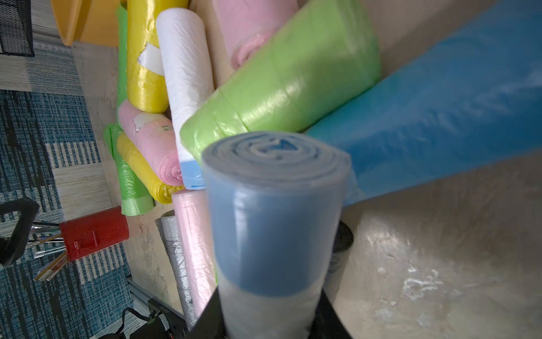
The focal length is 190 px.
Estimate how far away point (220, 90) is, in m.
0.128
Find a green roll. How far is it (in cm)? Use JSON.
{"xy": [315, 66], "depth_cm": 8.7}
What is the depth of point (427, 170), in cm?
7.8
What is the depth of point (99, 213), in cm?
49.1
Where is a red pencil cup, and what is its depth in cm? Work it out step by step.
Position in the image: (93, 232)
Edges: (90, 214), (100, 249)
Size in the image = √((100 - 90)² + (249 - 214)²) = 36 px
Real size ≈ 8.5 cm
Distance from the camera = focal length · real size / size in the image = 190 · 8.5 / 36 = 44.9 cm
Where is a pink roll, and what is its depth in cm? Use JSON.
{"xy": [147, 128], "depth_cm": 22.0}
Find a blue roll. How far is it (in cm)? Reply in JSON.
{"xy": [450, 115], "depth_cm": 6.7}
